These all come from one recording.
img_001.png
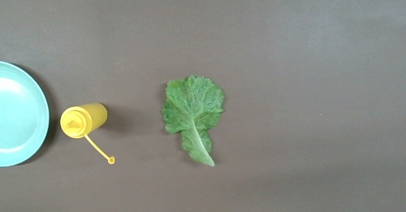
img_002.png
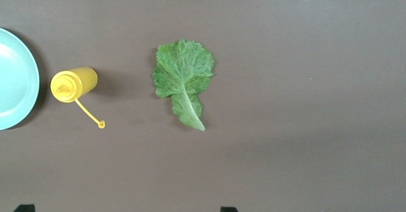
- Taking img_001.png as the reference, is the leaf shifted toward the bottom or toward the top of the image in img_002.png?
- toward the top
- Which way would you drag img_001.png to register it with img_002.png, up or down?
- up
